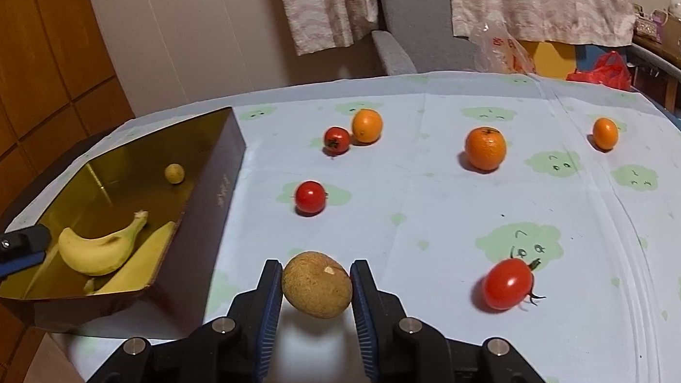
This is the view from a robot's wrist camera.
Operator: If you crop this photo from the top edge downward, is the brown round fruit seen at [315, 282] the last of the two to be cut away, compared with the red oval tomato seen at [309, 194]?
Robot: Yes
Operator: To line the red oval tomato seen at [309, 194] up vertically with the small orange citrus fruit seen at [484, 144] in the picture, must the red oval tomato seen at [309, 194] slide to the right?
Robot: Yes
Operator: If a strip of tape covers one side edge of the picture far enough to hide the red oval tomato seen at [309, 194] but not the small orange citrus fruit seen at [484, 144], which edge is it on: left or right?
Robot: Left
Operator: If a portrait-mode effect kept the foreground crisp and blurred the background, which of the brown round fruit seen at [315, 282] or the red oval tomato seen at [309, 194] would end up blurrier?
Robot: The red oval tomato
